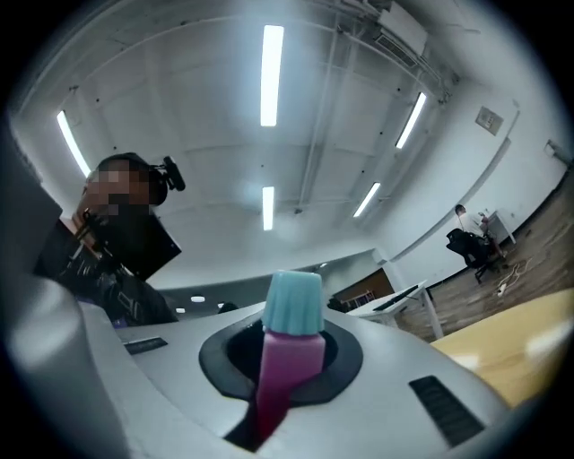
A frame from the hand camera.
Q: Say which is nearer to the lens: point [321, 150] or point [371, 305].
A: Point [371, 305], it seems.
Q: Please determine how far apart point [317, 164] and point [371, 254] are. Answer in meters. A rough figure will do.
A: Roughly 5.0 metres in a straight line.
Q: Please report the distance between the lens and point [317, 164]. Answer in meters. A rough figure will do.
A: 3.4 metres or so.
